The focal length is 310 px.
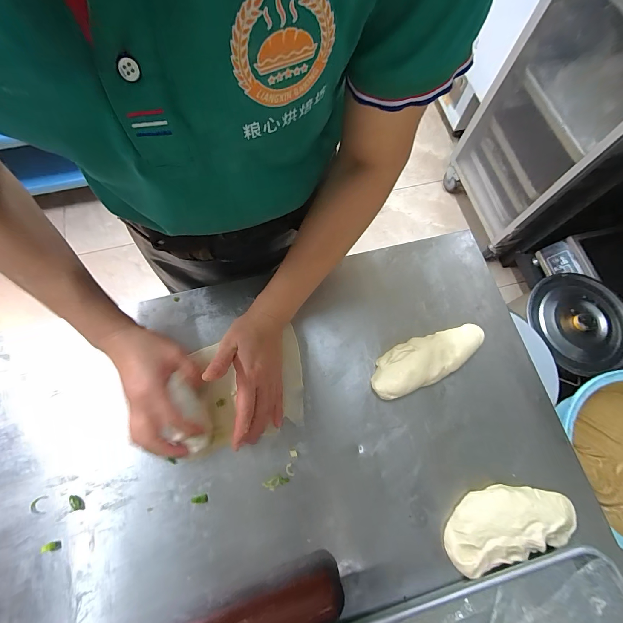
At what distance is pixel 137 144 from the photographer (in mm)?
182

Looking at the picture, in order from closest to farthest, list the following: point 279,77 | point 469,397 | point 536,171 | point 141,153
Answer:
point 279,77 < point 141,153 < point 469,397 < point 536,171

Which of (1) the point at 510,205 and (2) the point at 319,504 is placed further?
(1) the point at 510,205

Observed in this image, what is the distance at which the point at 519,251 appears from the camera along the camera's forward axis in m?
1.33

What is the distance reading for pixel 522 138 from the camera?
1124 millimetres

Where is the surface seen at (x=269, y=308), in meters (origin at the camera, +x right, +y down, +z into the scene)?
(-0.050, -0.004, 0.369)

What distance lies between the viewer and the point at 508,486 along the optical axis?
363mm

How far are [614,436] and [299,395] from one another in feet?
2.71

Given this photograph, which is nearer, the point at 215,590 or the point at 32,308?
the point at 215,590

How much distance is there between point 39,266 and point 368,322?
38.2 centimetres

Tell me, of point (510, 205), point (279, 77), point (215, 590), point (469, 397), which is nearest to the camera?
point (279, 77)

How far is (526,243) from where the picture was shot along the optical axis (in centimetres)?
130.3

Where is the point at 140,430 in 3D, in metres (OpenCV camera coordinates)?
(-0.180, 0.125, 0.323)

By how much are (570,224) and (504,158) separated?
1.154 feet

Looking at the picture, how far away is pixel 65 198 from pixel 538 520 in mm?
714

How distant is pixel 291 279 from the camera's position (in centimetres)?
35.4

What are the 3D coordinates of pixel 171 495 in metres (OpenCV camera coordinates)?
(-0.167, 0.219, 0.367)

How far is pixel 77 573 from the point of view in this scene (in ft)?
1.12

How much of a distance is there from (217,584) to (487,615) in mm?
286

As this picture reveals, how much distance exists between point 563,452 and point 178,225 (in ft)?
1.75

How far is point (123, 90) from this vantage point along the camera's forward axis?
159 mm

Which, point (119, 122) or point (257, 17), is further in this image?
point (119, 122)

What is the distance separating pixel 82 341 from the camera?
166.3cm
